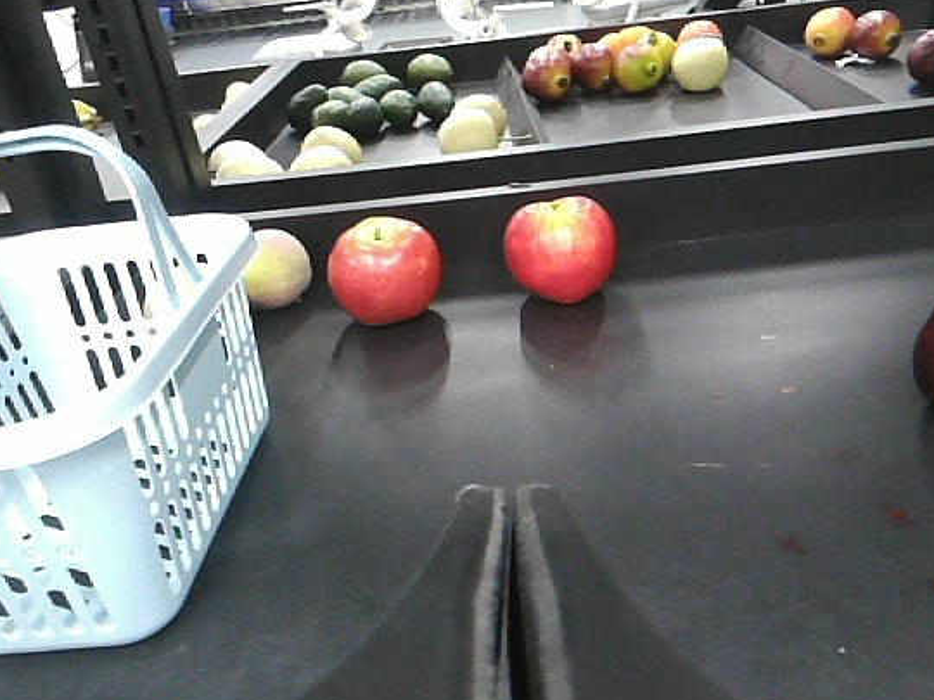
where is the apple at pixel (386, 260) relative to the basket at pixel (115, 408) in camera left/right, up/down, forward/back terms? Give it in millimeters. Count right and up and forward as positive. Return JSON. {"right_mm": 71, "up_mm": 96, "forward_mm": 335}
Relative to the apple, which way is the handle in the photo: right or left? Return JSON. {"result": "left"}
With fingers that open to 200mm, is the apple too wide for the gripper to close around it? Return JSON. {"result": false}
Moving the handle so it sits at the apple: farther from the camera, or closer to the camera? Return JSON. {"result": "farther"}
Should the basket at pixel (115, 408) go down or up in the frame in order to reach the handle? Return JSON. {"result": "up"}
